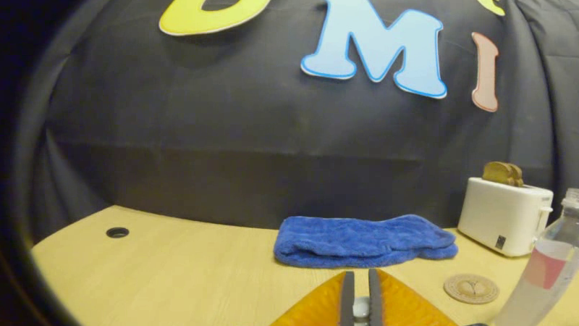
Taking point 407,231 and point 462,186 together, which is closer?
point 407,231

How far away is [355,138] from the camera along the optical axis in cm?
49.5

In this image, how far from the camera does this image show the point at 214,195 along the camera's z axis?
51.1cm

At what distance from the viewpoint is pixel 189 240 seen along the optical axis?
1.345 ft

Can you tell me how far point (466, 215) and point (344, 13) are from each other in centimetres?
68.8

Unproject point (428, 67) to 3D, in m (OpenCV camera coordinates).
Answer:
(0.343, -0.298, 0.479)

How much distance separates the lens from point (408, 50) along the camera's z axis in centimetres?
47.9

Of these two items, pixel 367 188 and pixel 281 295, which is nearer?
pixel 281 295

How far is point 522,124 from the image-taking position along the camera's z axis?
45.7 cm

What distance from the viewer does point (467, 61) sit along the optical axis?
0.473 m

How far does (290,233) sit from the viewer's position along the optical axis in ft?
1.416

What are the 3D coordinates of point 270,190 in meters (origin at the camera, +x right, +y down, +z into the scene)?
(-0.044, 0.067, 0.508)

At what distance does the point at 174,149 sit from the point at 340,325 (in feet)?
1.714

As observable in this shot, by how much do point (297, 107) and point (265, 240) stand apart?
0.324m

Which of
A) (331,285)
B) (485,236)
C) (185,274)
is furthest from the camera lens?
(485,236)

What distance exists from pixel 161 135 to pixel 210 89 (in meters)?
0.165

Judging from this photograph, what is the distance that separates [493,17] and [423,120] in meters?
0.668

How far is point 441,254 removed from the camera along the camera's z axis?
1.104 ft

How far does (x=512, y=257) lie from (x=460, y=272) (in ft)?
0.547

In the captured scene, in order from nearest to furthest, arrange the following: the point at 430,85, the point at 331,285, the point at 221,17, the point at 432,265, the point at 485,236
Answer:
the point at 331,285
the point at 432,265
the point at 485,236
the point at 221,17
the point at 430,85

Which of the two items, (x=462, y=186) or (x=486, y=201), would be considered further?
(x=462, y=186)

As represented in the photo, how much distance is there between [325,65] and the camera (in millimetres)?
484

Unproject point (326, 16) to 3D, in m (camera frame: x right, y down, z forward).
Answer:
(0.059, -0.426, 0.480)
